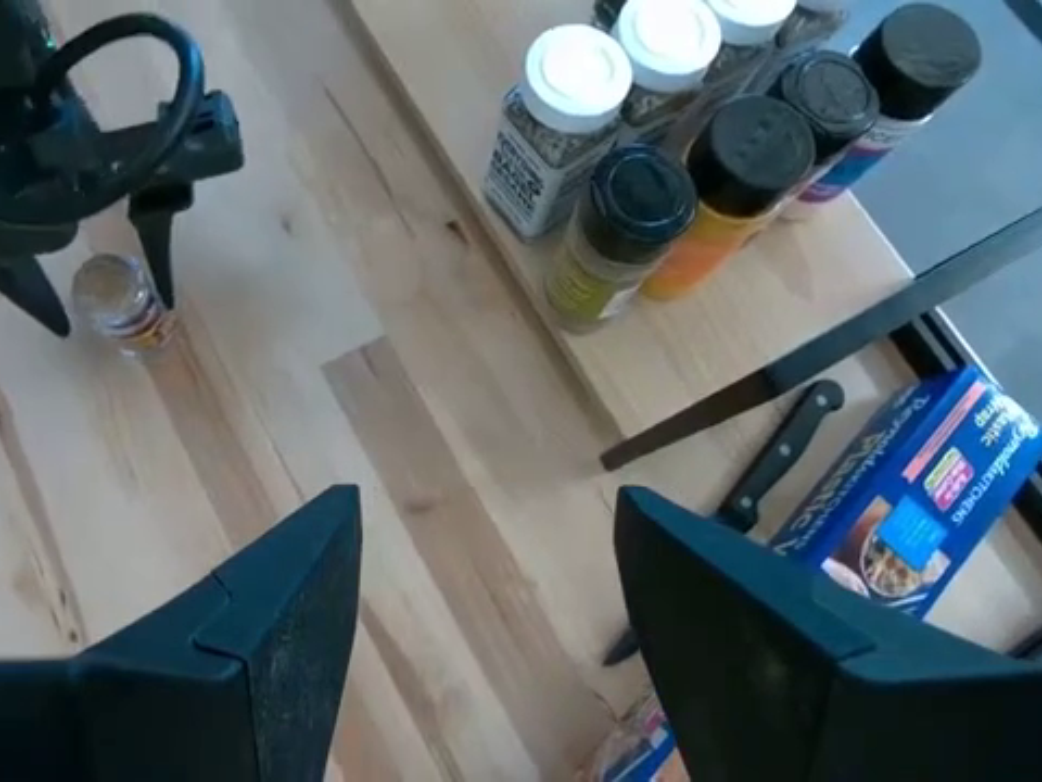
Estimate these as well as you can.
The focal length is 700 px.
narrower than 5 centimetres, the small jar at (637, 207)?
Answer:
Yes.
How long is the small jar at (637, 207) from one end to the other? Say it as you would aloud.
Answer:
Nine centimetres.
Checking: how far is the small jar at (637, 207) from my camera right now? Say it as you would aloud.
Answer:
Twenty-eight centimetres.
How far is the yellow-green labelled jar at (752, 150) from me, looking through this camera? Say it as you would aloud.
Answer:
Twenty-eight centimetres.
